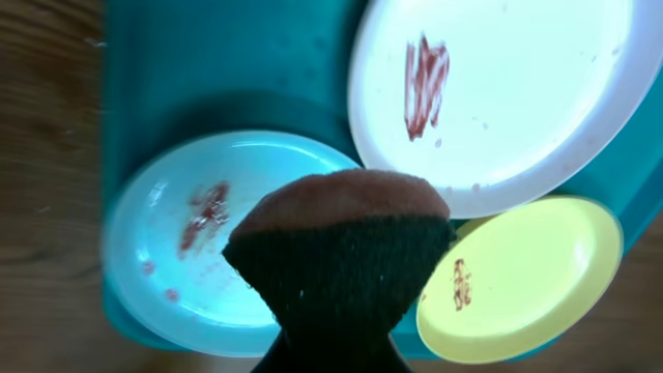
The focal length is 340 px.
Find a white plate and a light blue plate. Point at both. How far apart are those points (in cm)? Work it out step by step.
White plate: pixel (555, 60), depth: about 20.4 cm
Light blue plate: pixel (184, 293), depth: about 24.9 cm
Offset in the image plane: about 29.2 cm
Depth offset = 24.9 - 20.4 = 4.5 cm
Distance = sqrt(offset in the image plane^2 + depth offset^2) = sqrt(29.2^2 + 4.5^2) = 29.5 cm
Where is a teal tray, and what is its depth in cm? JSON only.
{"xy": [229, 65], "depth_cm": 18.5}
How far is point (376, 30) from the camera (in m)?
0.179
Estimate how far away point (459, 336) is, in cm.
33.3
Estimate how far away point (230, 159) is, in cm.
20.7
